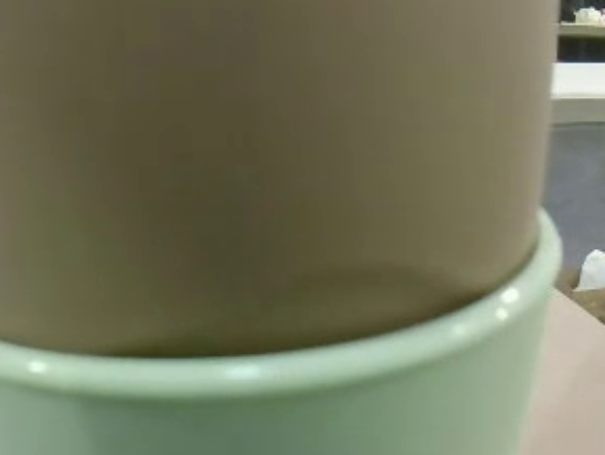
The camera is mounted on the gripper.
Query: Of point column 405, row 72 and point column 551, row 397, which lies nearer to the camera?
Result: Point column 405, row 72.
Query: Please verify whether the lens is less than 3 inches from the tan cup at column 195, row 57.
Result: yep
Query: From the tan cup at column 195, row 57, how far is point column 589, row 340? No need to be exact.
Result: Best guess: 23 inches.
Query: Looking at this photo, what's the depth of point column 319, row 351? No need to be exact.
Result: I'd estimate 2 inches.
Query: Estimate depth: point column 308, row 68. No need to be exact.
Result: That's 2 inches.
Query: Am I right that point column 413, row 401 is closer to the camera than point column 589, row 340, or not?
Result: yep
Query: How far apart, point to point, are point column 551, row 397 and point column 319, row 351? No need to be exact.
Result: ~19 inches
